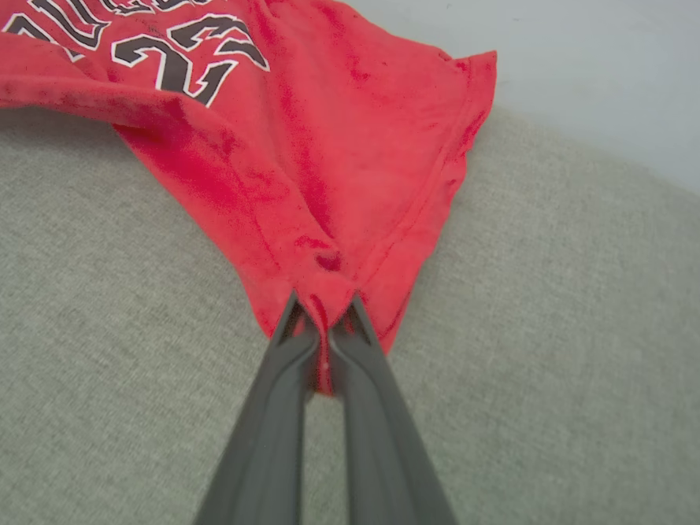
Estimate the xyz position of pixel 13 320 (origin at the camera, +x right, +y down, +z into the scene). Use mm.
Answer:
(-134, 23, 140)

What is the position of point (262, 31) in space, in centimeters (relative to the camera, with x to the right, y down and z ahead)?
(-5.9, -15.6, 25.4)

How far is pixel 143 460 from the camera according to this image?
128 mm

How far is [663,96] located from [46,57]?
0.505m

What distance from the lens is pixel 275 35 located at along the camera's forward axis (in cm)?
24.3

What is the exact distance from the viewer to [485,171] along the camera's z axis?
23.5 centimetres

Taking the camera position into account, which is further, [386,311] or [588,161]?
[588,161]

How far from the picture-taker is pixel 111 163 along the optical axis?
18.5cm

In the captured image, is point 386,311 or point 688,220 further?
point 688,220

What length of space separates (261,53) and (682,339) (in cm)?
27.9

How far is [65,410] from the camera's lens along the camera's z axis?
0.130m

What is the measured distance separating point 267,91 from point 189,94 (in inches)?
1.69

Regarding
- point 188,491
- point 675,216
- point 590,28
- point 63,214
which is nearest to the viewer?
point 188,491

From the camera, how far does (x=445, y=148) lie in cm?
21.4

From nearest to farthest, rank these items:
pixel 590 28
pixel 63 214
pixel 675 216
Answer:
pixel 63 214, pixel 675 216, pixel 590 28

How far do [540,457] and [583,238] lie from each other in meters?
0.124

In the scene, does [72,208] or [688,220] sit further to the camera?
[688,220]

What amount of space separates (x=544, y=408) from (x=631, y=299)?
85 mm

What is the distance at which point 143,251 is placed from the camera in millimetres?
164

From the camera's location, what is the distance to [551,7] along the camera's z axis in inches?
14.42

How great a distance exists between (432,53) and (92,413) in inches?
11.07

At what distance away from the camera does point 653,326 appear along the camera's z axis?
7.86 inches

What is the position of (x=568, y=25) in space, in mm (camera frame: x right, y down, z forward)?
(206, -224, 372)
